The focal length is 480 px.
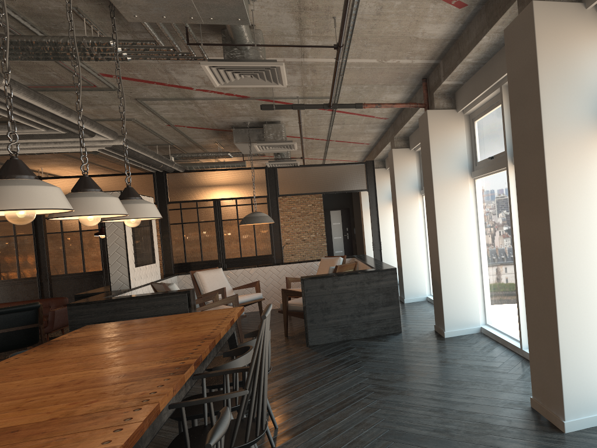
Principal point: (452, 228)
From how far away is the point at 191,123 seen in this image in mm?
7114

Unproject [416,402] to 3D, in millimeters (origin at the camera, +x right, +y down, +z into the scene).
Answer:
(-270, 1332, 3718)

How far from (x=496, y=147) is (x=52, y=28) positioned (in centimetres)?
390

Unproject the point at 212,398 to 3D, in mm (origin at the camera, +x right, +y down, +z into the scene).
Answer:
(-1008, 715, 2044)

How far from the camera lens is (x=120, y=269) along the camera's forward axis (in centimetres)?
630

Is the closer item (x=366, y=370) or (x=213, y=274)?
(x=366, y=370)

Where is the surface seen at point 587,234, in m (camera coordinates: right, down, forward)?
(0.85, 0.03, 3.07)

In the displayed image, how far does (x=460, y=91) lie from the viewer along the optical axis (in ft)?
18.3

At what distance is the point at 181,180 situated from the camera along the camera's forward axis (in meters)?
9.23

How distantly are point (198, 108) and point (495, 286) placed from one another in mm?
4512

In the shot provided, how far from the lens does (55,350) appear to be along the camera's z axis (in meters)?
2.94

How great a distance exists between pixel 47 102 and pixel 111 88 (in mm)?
927

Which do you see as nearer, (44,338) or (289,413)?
(289,413)

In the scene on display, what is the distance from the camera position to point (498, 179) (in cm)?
517

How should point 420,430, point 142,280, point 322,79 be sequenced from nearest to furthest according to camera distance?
point 420,430 < point 322,79 < point 142,280

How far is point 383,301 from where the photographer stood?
609 cm

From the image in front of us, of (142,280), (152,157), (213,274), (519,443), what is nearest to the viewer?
(519,443)

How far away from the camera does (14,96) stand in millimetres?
4209

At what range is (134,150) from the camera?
264 inches

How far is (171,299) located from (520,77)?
4.58 metres

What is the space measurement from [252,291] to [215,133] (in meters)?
2.86

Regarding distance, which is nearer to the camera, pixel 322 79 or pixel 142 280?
pixel 322 79

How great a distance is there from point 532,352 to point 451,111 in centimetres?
329
